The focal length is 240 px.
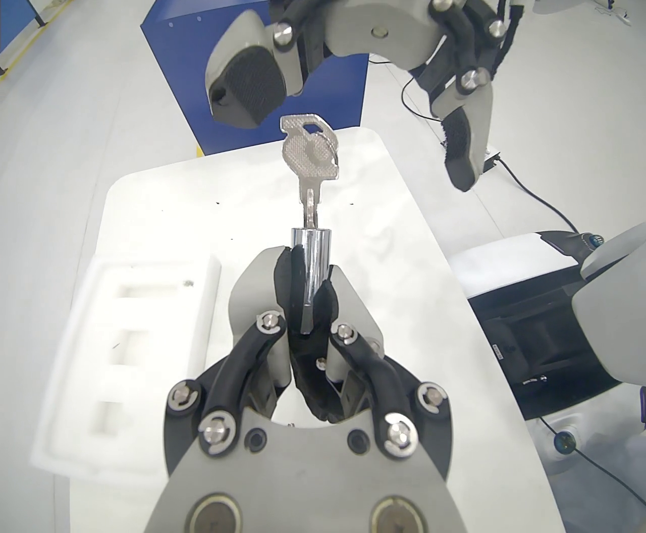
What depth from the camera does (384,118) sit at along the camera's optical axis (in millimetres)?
1490

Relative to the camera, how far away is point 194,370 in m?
0.31

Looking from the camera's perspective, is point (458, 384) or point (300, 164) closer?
point (300, 164)

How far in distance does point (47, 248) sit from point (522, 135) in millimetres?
2768

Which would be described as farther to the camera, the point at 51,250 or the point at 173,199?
the point at 51,250

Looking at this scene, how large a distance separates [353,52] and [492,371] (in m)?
0.39

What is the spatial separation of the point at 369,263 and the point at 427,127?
147.4cm

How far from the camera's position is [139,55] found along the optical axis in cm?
201.6

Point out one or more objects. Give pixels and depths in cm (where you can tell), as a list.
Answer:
- white foam tray (126, 354): 32.0 cm
- chrome lock cylinder (312, 252): 11.4 cm
- blue cabinet (171, 75): 44.1 cm
- key (308, 151): 10.9 cm
- small ring (331, 147)

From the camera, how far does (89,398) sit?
0.962ft

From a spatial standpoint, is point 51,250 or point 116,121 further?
point 116,121

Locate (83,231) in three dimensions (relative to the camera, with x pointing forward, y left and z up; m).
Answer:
(1.221, 1.204, 0.206)

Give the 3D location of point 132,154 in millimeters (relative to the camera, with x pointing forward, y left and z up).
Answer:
(1447, 1099, 726)

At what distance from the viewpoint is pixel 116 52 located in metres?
2.09

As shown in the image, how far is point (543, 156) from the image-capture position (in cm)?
127.5

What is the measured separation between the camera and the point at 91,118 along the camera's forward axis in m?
1.65

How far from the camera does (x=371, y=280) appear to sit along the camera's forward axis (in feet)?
1.24

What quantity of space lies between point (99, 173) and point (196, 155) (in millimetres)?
614
